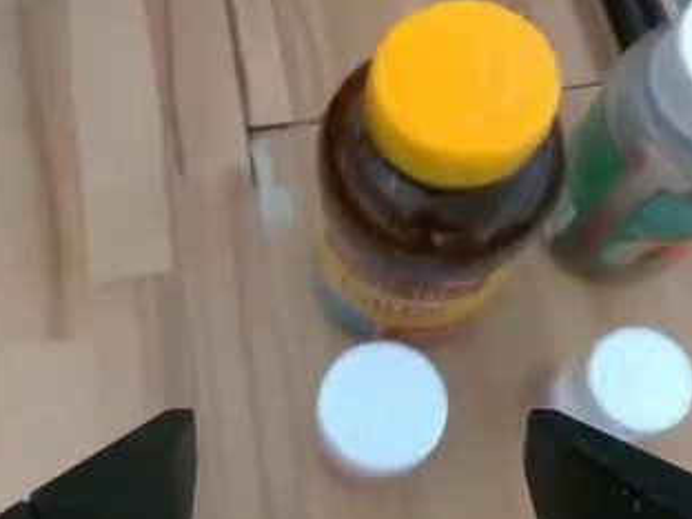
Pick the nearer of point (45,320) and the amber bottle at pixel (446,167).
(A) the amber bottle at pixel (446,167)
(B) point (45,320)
A
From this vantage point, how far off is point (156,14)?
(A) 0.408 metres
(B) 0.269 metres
A
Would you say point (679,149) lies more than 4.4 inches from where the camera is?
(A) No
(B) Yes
B
